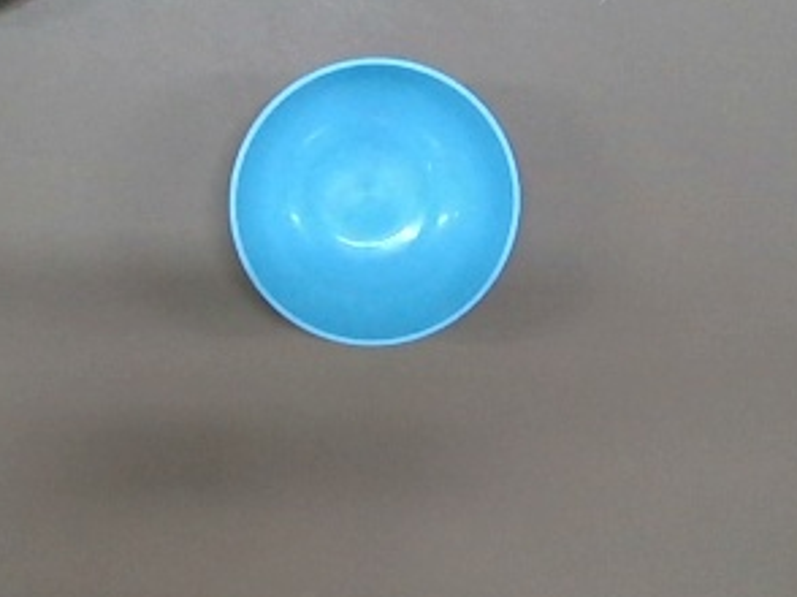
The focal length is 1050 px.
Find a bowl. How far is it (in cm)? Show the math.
Position in the image: (378, 175)
Endpoints: (231, 202), (519, 202)
Apparent size = 519 - 231 = 288 px
Real size ≈ 13.4 cm
Depth = focal length × real size / apparent size = 1050 × 13.4 / 288 = 48.9 cm
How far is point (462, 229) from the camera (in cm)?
51.7
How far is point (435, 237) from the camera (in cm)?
52.6
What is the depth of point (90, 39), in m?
0.519
